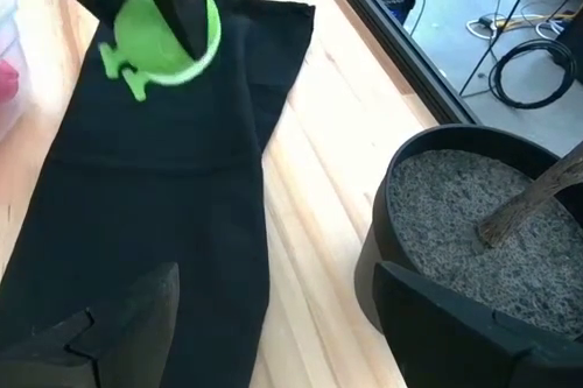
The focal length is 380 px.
[request] how far to the plant pot at x=486, y=141 from the fingertips
[A] 34.8 cm
[B] 70.2 cm
[C] 141.7 cm
[D] 17.2 cm
[reply] [D] 17.2 cm
